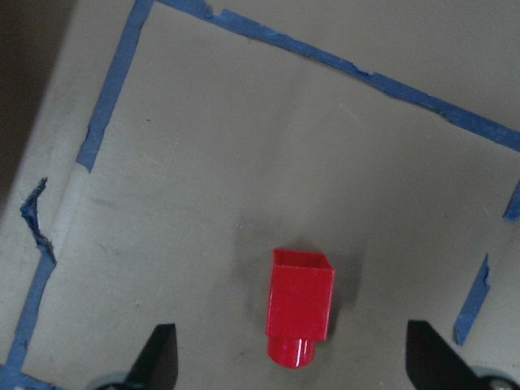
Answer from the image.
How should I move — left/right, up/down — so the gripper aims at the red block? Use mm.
8 millimetres right / 14 millimetres up
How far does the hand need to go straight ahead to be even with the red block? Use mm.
Approximately 28 millimetres
